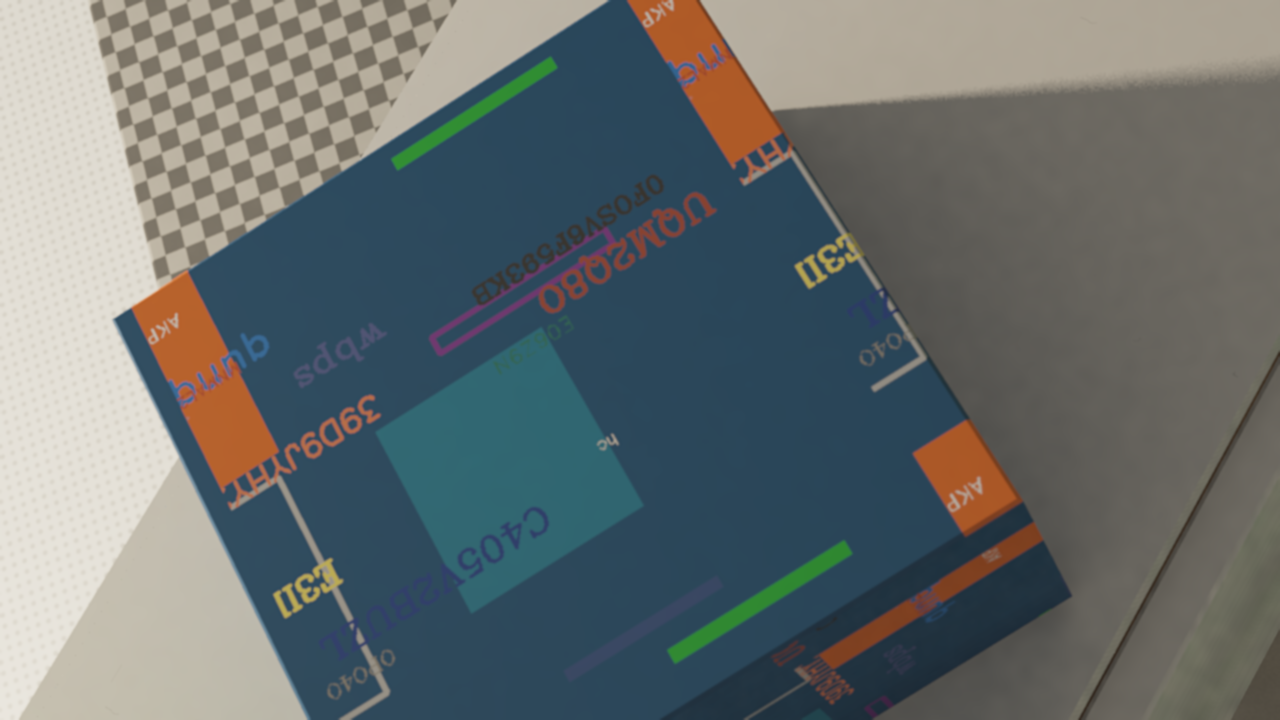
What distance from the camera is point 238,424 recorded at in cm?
51.3

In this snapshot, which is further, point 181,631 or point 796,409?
point 181,631

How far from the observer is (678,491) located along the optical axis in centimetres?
48.4

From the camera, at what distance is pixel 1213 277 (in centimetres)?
55.0

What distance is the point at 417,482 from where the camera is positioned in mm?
499

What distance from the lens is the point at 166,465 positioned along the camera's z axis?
192.8 cm

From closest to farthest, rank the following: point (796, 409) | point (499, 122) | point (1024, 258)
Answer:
point (796, 409)
point (499, 122)
point (1024, 258)

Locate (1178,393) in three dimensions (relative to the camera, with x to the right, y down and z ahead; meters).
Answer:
(0.113, 0.007, 0.545)

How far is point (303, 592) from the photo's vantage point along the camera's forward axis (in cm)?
49.8

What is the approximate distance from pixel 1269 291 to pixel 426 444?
7.15 inches

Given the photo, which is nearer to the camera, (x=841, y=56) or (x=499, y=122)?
(x=499, y=122)

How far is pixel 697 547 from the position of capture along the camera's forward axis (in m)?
0.480

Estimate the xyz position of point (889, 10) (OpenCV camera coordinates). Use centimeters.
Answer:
(5.7, -7.9, 59.0)

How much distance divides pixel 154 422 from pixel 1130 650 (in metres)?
1.475

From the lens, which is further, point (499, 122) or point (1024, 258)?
point (1024, 258)

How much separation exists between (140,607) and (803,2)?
8.08 inches

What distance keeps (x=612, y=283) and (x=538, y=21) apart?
0.432ft

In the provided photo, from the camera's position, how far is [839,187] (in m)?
0.580

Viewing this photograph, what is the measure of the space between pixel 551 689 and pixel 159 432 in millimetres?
1499

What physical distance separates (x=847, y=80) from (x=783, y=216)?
0.101m

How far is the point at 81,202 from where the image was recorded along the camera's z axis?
2019mm

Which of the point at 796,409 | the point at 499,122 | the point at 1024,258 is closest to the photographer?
the point at 796,409

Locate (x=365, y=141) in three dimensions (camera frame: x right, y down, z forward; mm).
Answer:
(-127, -101, 1206)
